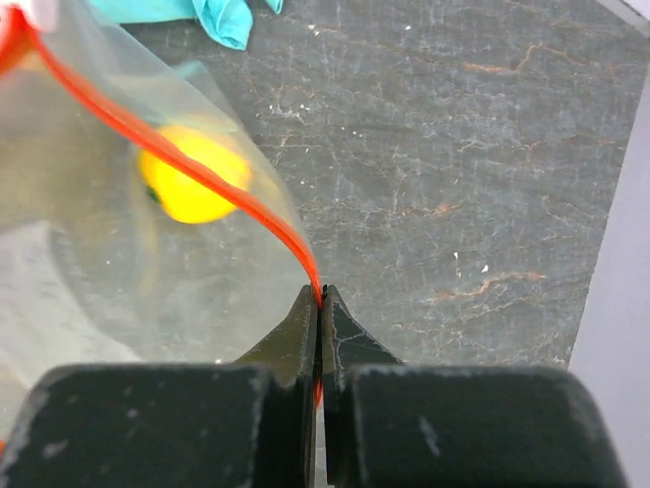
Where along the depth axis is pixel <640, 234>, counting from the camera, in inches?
roughly 21.0 inches
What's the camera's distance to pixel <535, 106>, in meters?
roughly 0.491 meters
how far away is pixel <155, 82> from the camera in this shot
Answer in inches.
roughly 13.8 inches
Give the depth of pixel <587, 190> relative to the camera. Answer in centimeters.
roughly 53.0 centimeters
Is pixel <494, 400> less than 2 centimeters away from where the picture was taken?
no
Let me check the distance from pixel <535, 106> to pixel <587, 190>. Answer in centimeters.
roughly 14.1 centimeters
